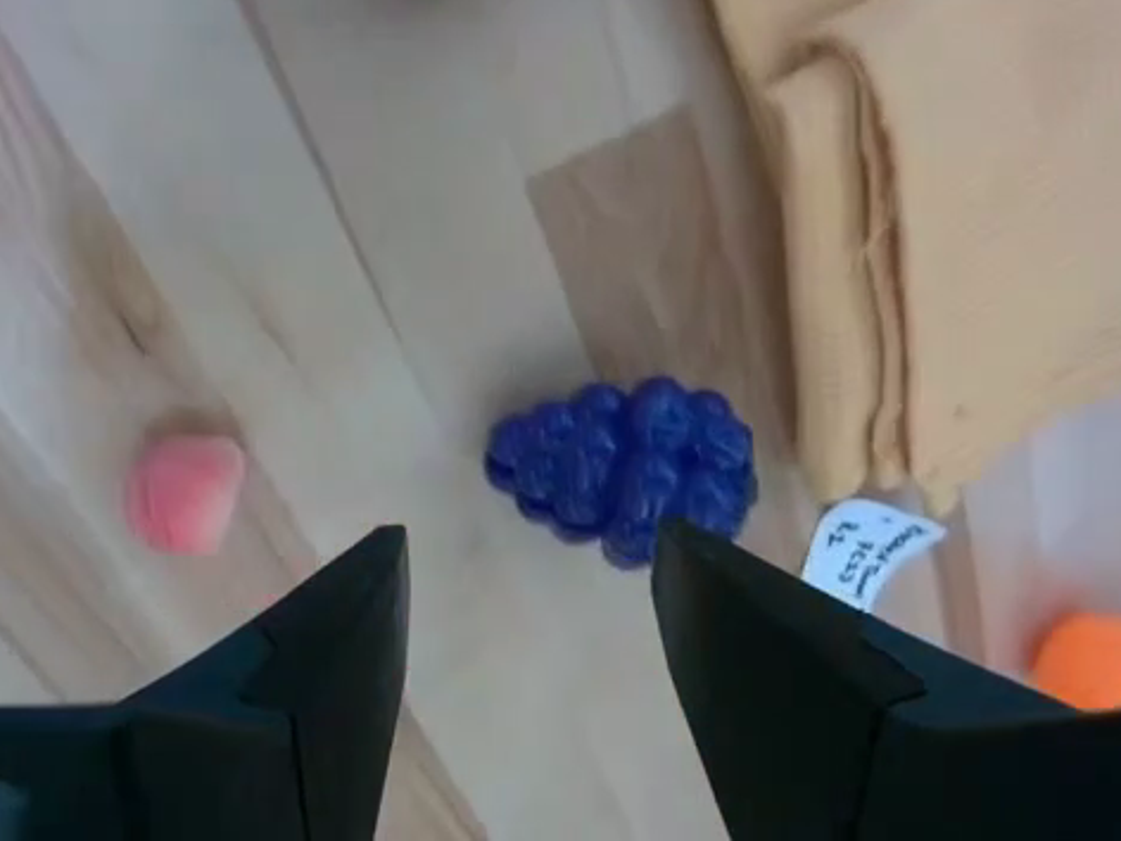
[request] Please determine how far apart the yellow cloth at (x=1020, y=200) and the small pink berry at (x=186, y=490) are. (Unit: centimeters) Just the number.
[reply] 21.5
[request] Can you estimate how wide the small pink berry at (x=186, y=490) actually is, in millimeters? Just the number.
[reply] 25
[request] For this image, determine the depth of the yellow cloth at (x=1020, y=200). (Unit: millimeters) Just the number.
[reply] 193
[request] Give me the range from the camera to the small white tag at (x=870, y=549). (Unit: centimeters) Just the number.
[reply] 24.8
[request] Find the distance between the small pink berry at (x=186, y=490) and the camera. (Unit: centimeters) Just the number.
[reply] 16.6
